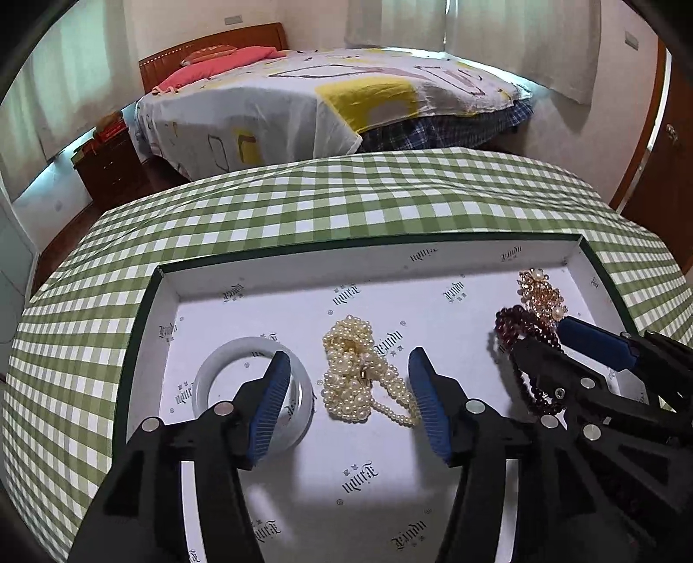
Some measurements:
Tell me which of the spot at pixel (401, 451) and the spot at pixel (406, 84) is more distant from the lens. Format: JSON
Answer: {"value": "spot at pixel (406, 84)"}
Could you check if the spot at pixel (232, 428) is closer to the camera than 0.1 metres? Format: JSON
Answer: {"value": true}
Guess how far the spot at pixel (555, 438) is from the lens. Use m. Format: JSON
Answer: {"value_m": 0.053}
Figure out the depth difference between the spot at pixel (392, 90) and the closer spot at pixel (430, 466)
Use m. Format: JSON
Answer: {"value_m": 0.253}
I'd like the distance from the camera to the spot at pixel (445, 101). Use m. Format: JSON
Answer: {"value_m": 0.477}
